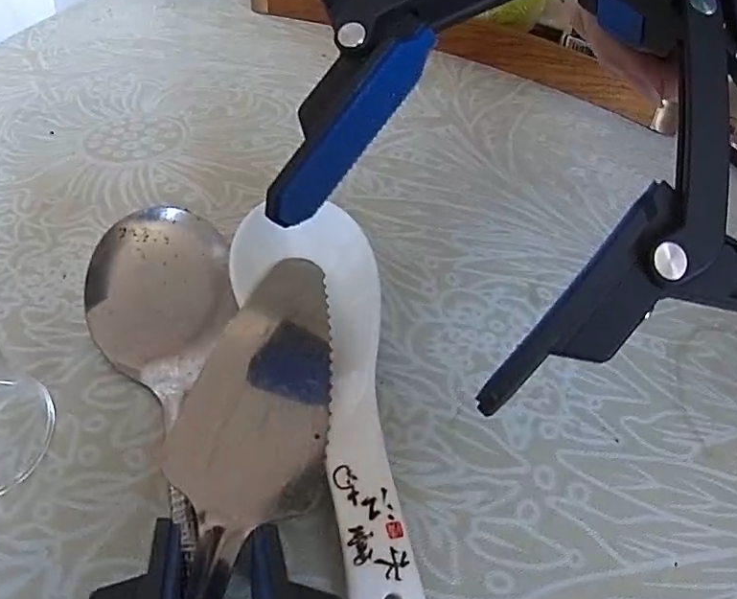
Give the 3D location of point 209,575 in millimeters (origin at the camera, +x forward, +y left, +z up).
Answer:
(104, 30, -54)

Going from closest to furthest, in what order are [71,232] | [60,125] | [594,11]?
[594,11], [71,232], [60,125]

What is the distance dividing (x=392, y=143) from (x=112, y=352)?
15.6 centimetres

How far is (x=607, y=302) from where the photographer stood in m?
0.11

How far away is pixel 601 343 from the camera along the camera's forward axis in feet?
0.37

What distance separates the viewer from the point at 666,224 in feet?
0.34

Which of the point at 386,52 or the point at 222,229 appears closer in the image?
the point at 386,52

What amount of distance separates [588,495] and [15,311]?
0.18m

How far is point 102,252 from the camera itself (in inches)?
6.06

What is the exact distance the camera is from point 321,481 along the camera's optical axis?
12.6 centimetres

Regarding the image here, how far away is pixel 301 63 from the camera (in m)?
0.31

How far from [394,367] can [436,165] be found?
0.11 metres

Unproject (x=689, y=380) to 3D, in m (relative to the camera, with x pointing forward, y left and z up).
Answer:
(0.180, -0.112, -0.022)

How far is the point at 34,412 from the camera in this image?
0.441 ft

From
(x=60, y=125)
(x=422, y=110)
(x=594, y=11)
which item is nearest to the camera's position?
(x=594, y=11)

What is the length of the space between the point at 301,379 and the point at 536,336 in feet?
0.19

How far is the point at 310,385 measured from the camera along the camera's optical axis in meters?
0.14

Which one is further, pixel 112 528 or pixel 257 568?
pixel 112 528

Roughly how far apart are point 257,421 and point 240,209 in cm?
9.9

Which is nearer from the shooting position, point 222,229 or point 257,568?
point 257,568

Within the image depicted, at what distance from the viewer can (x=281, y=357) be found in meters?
0.14

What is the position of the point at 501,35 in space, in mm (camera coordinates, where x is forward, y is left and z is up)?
(328, -88, 159)

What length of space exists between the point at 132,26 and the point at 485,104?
0.766 feet
